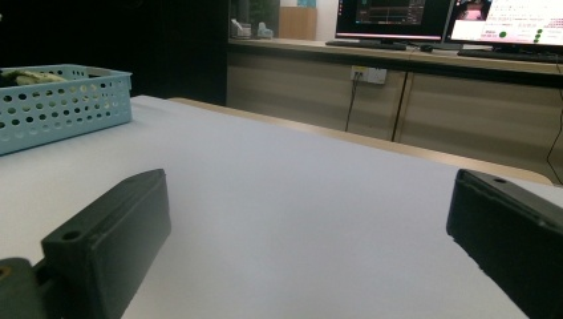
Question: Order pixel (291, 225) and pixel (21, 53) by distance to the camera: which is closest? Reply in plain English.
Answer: Checking pixel (291, 225) against pixel (21, 53), the one with less depth is pixel (291, 225).

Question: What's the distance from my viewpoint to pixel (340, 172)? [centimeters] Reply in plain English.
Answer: The distance between the lens and pixel (340, 172) is 36.8 centimetres.

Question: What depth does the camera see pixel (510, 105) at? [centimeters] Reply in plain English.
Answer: Pixel (510, 105) lies at roughly 120.1 centimetres from the camera.

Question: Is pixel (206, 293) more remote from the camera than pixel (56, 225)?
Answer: No

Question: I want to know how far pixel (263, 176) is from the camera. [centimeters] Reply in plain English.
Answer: The depth at pixel (263, 176) is 35.0 centimetres.

